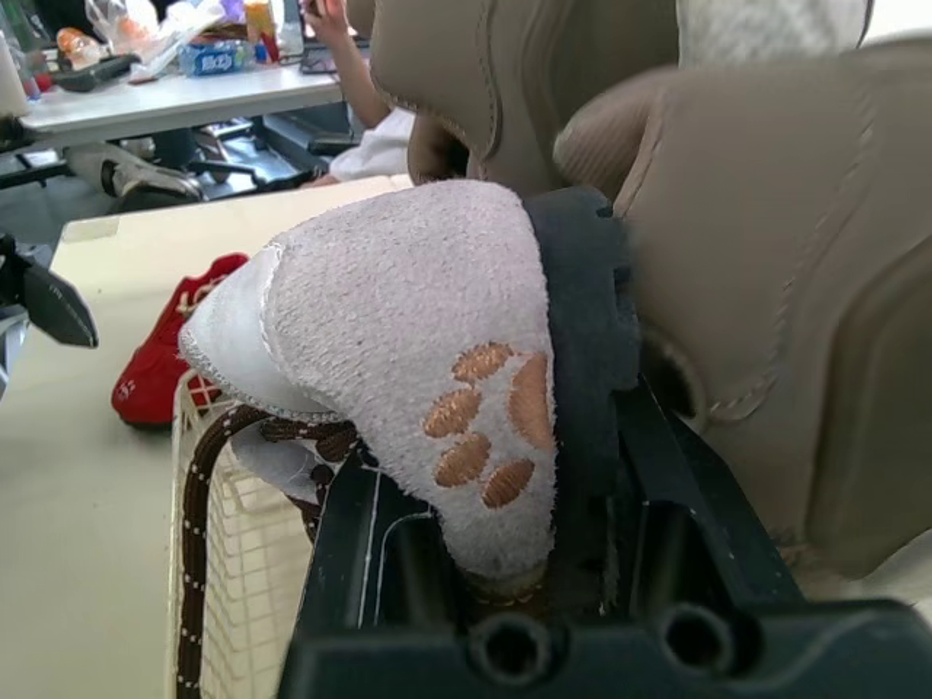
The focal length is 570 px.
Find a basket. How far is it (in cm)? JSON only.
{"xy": [257, 538], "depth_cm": 35.2}
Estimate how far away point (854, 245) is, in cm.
7.0
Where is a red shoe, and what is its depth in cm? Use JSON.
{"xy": [143, 392], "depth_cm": 38.5}
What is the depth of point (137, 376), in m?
0.390
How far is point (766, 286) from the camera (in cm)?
7.5
